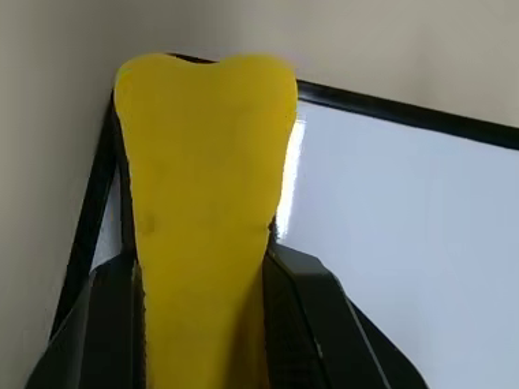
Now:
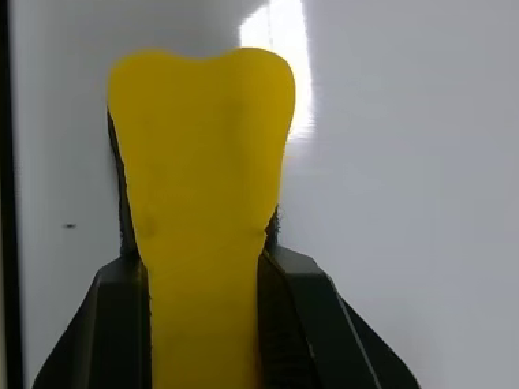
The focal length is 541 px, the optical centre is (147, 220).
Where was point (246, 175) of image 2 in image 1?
moved
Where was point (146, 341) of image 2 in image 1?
on the gripper
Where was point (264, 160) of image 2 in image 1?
moved
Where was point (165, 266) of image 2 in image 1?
moved
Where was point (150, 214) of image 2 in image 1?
moved
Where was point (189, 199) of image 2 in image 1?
moved
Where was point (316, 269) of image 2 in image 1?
on the gripper
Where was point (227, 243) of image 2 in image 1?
moved
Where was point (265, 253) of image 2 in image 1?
on the gripper
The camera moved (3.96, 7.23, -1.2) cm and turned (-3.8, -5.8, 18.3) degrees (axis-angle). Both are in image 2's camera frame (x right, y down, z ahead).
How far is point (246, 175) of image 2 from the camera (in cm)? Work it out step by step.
Same point in image 1: it moved, so can't triangulate
Depth ≈ 9.1 cm
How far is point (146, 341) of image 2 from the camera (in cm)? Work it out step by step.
Same point in image 1: it moves with the camera, so can't triangulate
Depth ≈ 7.0 cm
